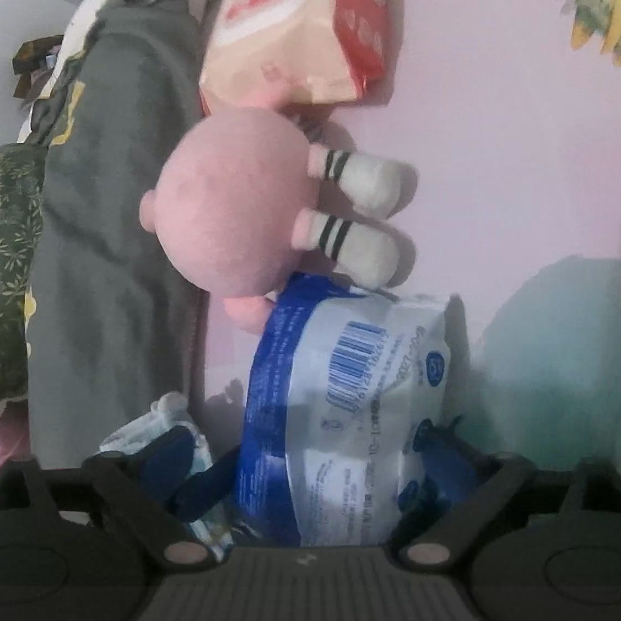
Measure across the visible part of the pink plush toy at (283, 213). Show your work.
True size ≈ 9.1 cm
Edge pixels: (223, 300), (328, 149)
Apparent size = √((328 − 223)² + (300 − 149)²) = 184 px
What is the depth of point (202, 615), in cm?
4.3
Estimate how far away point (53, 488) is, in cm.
7.0
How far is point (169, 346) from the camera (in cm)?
24.6
